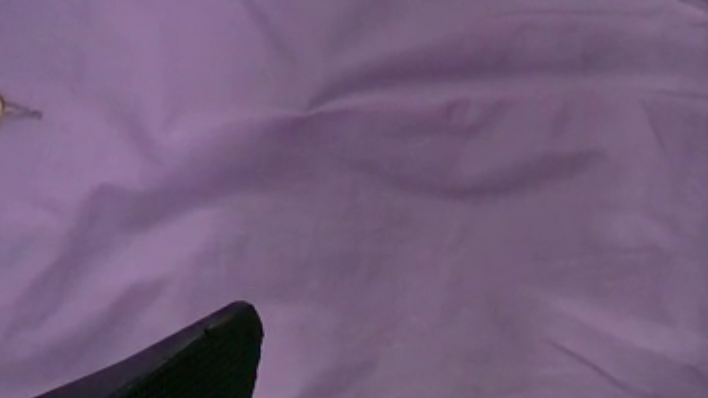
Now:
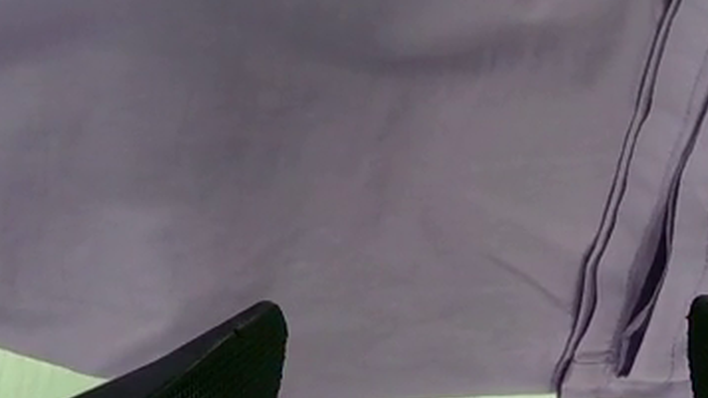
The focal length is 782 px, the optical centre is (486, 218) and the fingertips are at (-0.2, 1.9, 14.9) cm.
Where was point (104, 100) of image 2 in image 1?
[257, 229]
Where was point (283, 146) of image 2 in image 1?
[384, 256]
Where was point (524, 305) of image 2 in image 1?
[587, 384]
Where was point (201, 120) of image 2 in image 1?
[325, 240]
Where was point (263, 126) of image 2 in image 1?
[369, 242]
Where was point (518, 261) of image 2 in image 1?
[575, 346]
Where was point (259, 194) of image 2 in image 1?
[367, 292]
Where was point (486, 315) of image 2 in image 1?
[554, 391]
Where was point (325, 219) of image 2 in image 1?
[416, 311]
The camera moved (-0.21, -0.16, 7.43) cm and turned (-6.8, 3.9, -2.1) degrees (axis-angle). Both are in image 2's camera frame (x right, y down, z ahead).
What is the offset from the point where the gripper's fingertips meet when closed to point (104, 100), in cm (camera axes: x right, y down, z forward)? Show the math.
Match in image 1: (257, 229)
Lens distortion: small
With the camera's turn undone = (257, 229) rotated by (6.8, -3.9, 2.1) degrees = (198, 125)
Shift in x = 198 - 104 = 94 px
Pixels from centre = 198 - 486 = -288 px
Depth = (focal length * move right - pixels from centre * move ahead) / shift = (782 * (-0.21) - (-288) * 7.43) / 94 = (-164.22 - (-2139.84)) / 94 = 1975.62 / 94 = 21.0 cm
Right of the camera = (x - centre x) * depth / focal length = (104 - 486) * 21.0 / 782 = -10.3 cm
Down from the camera = (y - centre y) * depth / focal length = (100 - 218) * 21.0 / 782 = -3.2 cm
Offset = (right, down, depth) - fingertips = (-10.3, -3.2, 21.0) - (-0.2, 1.9, 14.9) = (-10.1, -5.1, 6.1) cm
Is that point where the fingertips would close? no
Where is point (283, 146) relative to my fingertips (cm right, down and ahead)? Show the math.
Match in image 1: (384, 256)
Lens distortion: small
With the camera's turn undone = (384, 256) rotated by (6.8, -3.9, 2.1) degrees = (329, 158)
Shift in x = 329 - 283 = 46 px
Pixels from centre = 329 - 486 = -157 px
Depth = (focal length * move right - pixels from centre * move ahead) / shift = (782 * (-0.21) - (-157) * 7.43) / 46 = (-164.22 - (-1166.51)) / 46 = 1002.29 / 46 = 21.8 cm
Right of the camera = (x - centre x) * depth / focal length = (283 - 486) * 21.8 / 782 = -5.7 cm
Down from the camera = (y - centre y) * depth / focal length = (146 - 218) * 21.8 / 782 = -2.0 cm
Offset = (right, down, depth) - fingertips = (-5.7, -2.0, 21.8) - (-0.2, 1.9, 14.9) = (-5.5, -3.9, 6.9) cm
Is that point where the fingertips would close? no
